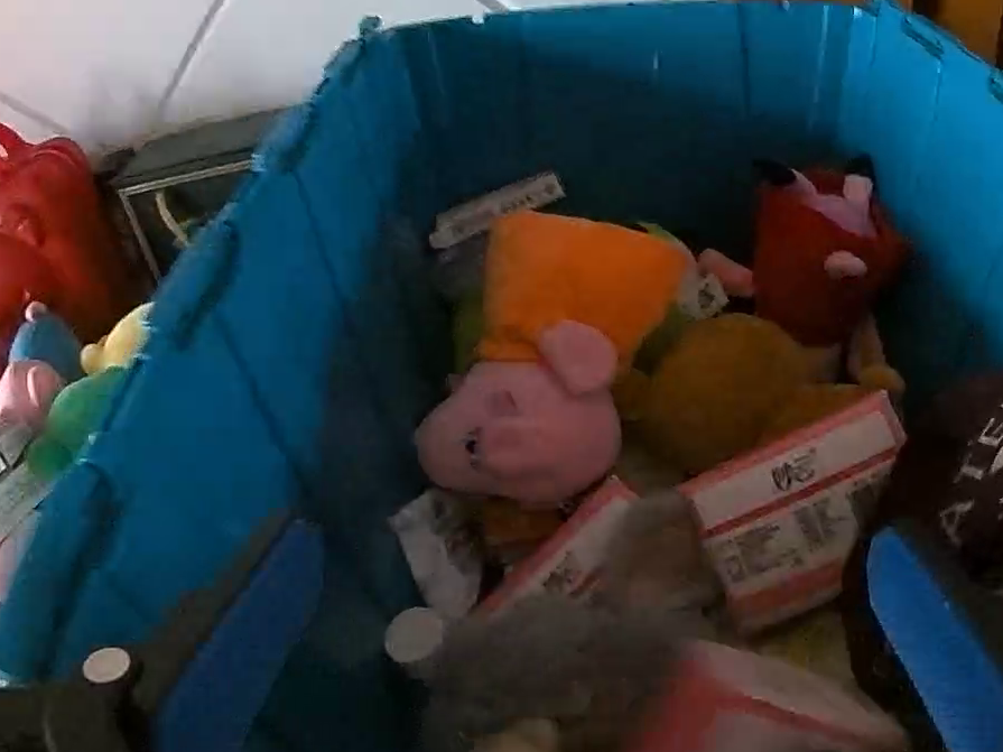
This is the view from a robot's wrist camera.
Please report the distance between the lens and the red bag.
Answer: 51.5 cm
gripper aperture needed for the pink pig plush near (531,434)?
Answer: 11.7 cm
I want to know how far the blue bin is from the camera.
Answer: 25.8 cm
